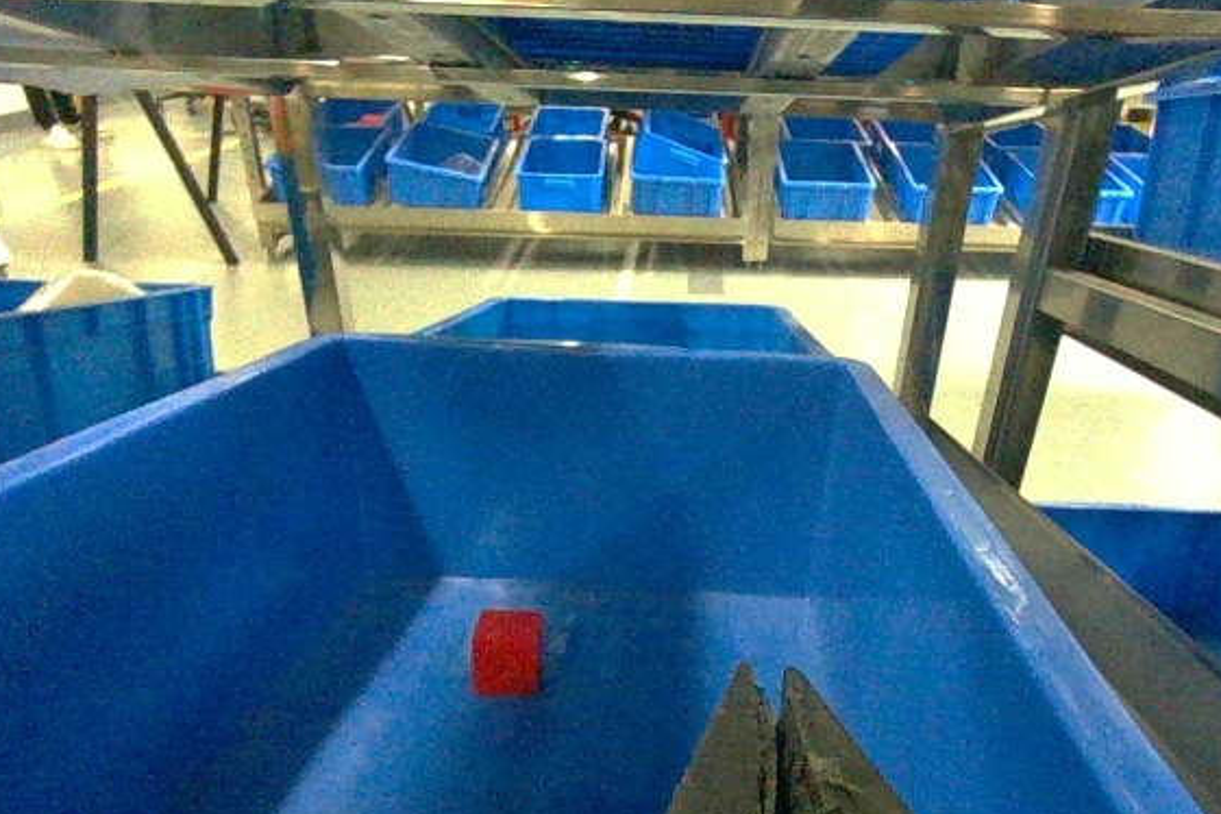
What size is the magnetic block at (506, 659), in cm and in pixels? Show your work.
Real size ≈ 4.8 cm
Edges: (504, 698), (509, 611)
Size in pixels = sqrt((509 - 504)^2 + (698 - 611)^2) = 87 px
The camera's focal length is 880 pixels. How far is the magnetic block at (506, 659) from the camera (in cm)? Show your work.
Distance from the camera = focal length * real size / size in pixels = 880 * 4.8 / 87 = 48.6 cm
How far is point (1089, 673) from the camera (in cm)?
21.3
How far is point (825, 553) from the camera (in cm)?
54.4
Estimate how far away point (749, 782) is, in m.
0.08
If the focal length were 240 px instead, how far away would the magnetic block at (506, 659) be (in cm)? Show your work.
Distance from the camera = focal length * real size / size in pixels = 240 * 4.8 / 87 = 13.2 cm
